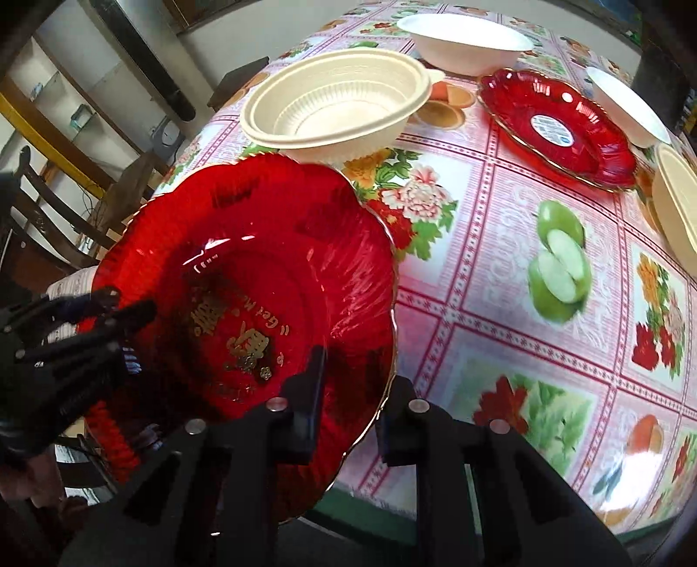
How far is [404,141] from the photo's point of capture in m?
0.189

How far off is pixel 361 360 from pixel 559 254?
146 millimetres

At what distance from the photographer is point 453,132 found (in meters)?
0.184

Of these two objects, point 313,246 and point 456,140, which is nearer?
point 313,246

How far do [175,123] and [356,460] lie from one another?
2.056 meters

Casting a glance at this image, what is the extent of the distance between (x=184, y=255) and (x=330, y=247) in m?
0.113

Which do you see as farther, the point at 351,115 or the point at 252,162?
the point at 351,115

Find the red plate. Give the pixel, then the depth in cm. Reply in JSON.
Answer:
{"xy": [260, 270], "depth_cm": 16.0}

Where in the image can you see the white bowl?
[467,39]

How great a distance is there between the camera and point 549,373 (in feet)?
0.378

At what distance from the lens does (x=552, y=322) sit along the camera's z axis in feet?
0.406

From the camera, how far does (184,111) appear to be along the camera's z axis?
3.975 feet

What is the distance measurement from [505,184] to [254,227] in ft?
0.585

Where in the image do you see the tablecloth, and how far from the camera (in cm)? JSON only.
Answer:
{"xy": [500, 305], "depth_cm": 13.5}

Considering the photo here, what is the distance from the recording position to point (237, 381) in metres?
0.141

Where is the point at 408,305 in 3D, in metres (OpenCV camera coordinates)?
(0.035, 0.010, 0.147)

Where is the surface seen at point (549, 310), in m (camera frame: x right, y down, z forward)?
(0.122, 0.014, 0.126)

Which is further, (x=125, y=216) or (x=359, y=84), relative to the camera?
(x=125, y=216)

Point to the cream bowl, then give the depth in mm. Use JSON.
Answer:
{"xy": [340, 105], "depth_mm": 221}

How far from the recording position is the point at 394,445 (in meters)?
0.066

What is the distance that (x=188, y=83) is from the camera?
108.5cm
